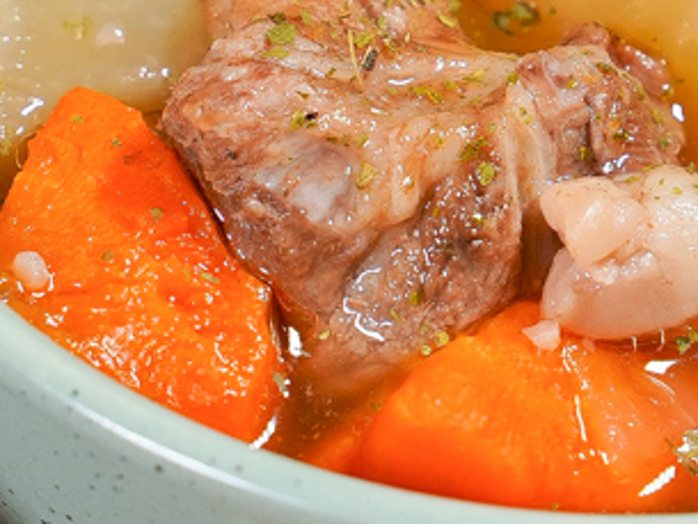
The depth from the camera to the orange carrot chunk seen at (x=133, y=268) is 22.0 centimetres.
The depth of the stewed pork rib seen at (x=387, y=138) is 22.1 centimetres.
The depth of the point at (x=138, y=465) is 19.6 centimetres.
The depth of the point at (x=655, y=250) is 21.9 centimetres.
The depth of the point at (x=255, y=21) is 22.9 centimetres.
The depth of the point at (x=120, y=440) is 19.6 centimetres.
